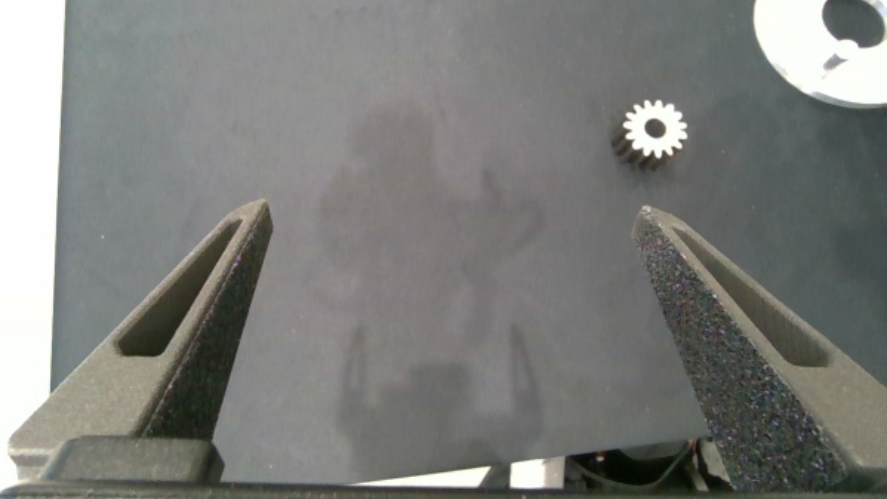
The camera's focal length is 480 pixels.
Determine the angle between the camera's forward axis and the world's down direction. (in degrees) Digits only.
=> 10
